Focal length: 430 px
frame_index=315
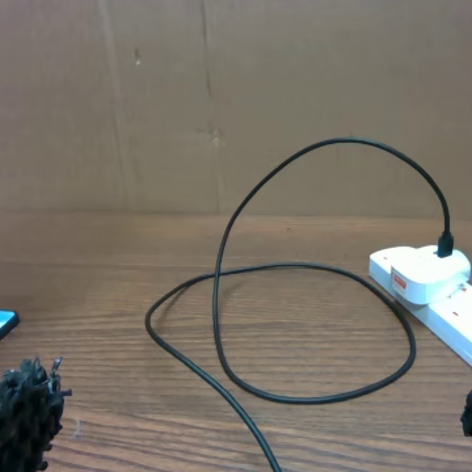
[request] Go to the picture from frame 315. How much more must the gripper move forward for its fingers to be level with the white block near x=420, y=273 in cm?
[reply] about 26.0 cm
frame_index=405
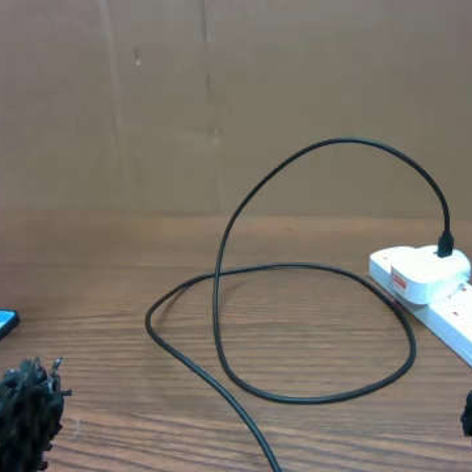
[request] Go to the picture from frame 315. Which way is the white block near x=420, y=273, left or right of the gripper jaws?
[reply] right
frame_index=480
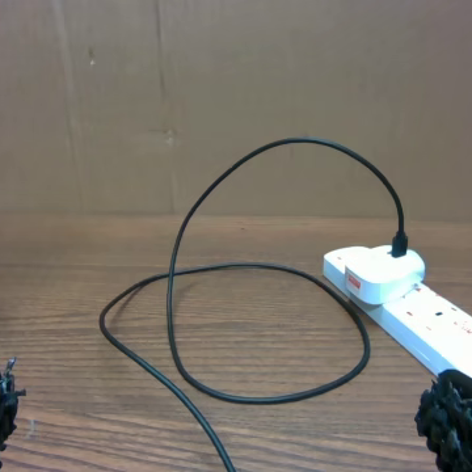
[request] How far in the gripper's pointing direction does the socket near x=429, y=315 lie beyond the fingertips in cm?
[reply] about 23.1 cm
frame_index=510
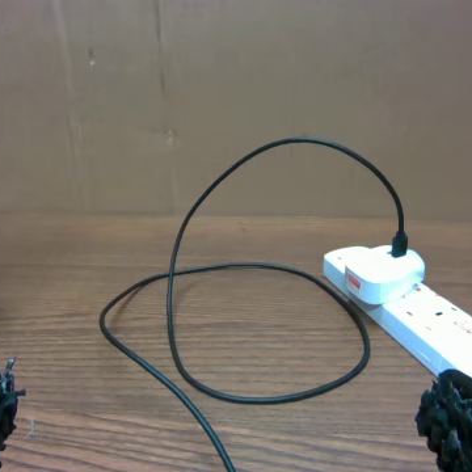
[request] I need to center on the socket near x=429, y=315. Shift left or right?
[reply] right
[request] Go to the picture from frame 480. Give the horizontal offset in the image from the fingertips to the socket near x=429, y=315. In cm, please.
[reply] right 17.1 cm
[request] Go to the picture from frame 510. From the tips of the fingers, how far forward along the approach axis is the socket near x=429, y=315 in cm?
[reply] about 23.0 cm
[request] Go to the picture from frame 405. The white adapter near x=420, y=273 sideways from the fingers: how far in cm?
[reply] right 12.9 cm
